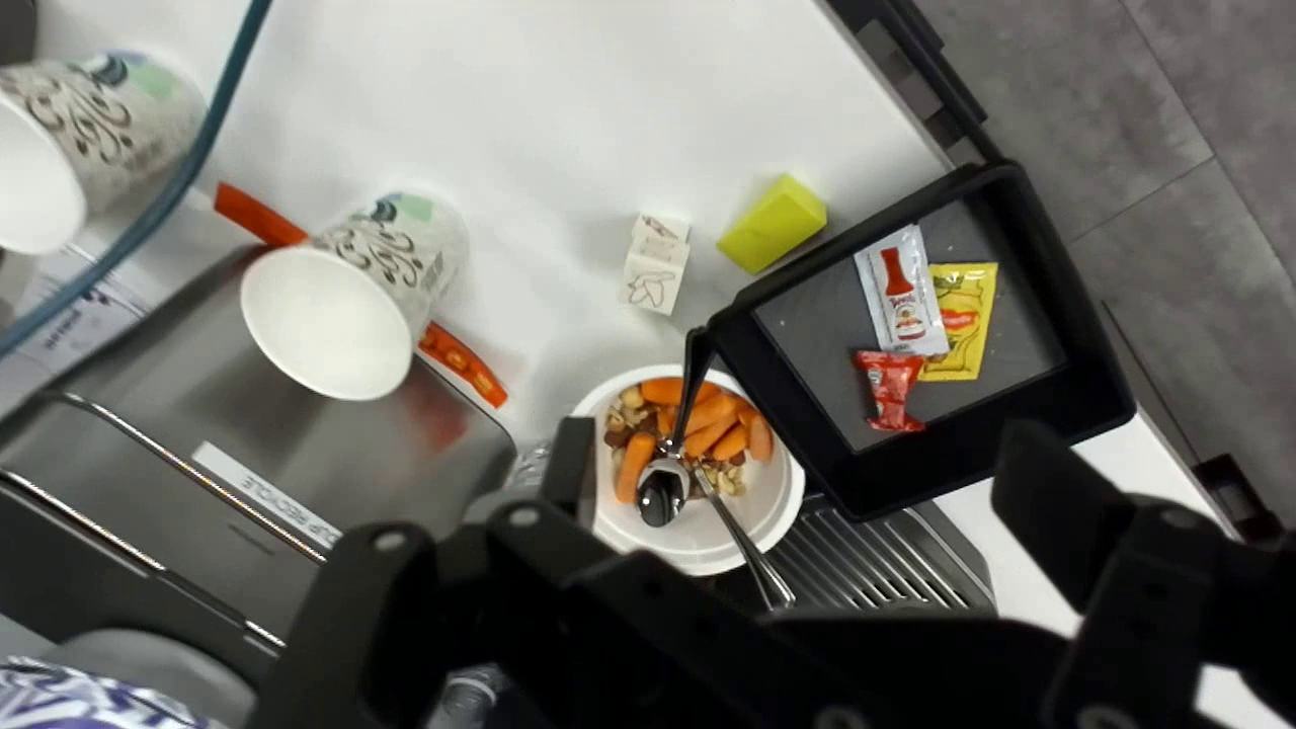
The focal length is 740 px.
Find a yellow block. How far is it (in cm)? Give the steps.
Position in the image: (774, 222)
Edges: (738, 265), (812, 191)
Apparent size = √((812 − 738)² + (265 − 191)²) = 105 px
Physical size ≈ 6.0 cm
Distance from the camera = focal length × physical size / apparent size = 740 × 6.0 / 105 = 42.3 cm
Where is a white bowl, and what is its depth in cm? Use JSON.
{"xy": [683, 536], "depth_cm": 50.8}
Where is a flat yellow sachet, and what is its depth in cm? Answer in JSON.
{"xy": [963, 330], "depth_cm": 41.9}
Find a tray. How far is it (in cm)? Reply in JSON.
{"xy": [941, 453], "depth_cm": 45.2}
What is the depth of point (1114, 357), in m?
0.379
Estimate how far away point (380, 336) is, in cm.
39.8
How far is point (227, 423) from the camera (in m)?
0.409
